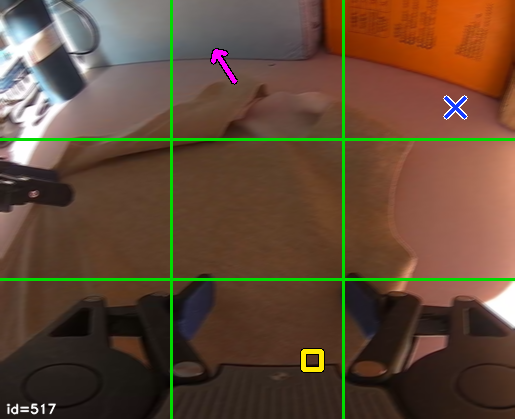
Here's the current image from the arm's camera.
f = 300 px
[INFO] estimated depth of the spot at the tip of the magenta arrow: 32.7 cm
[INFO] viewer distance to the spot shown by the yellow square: 13.6 cm
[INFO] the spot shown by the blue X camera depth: 22.7 cm
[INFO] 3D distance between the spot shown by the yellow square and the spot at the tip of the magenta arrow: 33.1 cm
